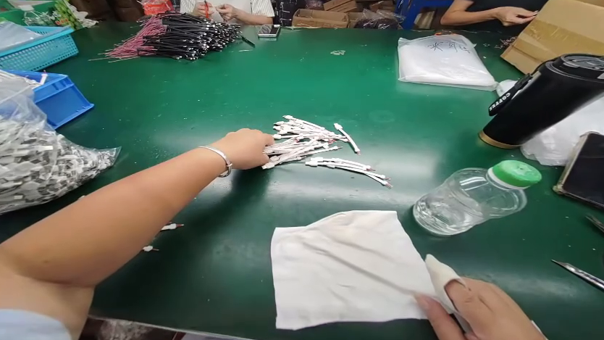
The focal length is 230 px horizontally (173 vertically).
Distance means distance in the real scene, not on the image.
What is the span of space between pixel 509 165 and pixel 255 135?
0.28 m

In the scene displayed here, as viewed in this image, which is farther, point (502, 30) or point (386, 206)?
point (502, 30)

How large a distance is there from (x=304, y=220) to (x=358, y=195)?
0.310ft

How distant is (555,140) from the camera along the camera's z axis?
1.320ft

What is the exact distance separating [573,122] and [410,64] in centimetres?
38.2

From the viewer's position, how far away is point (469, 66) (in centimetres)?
59.0

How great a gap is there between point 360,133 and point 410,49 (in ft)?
1.62

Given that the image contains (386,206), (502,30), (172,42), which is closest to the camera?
(386,206)

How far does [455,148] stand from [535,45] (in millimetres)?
531

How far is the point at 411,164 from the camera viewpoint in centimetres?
40.1

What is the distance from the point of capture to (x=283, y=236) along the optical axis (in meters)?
0.31

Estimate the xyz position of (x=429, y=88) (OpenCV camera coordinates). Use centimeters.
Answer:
(33.4, -28.4, 57.6)

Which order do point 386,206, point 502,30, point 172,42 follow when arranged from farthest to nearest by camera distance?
point 502,30 → point 172,42 → point 386,206

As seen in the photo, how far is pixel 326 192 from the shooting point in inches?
14.24

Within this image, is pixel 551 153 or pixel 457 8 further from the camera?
pixel 457 8

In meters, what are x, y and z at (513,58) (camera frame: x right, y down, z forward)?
(0.632, -0.440, 0.644)

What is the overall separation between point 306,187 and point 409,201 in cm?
15.0

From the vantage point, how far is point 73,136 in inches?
17.10

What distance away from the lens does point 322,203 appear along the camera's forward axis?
1.144 feet

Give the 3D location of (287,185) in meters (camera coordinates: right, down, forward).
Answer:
(-0.024, 0.031, 0.371)

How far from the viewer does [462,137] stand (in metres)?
0.46

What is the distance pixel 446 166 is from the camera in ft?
1.34

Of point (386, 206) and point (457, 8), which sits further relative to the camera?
point (457, 8)
